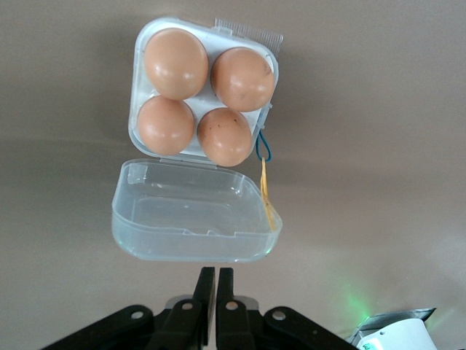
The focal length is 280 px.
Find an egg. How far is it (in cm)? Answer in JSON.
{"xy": [175, 55], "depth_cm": 17.8}
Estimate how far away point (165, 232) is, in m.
0.149
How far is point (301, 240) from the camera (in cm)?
39.8
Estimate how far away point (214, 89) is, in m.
0.209
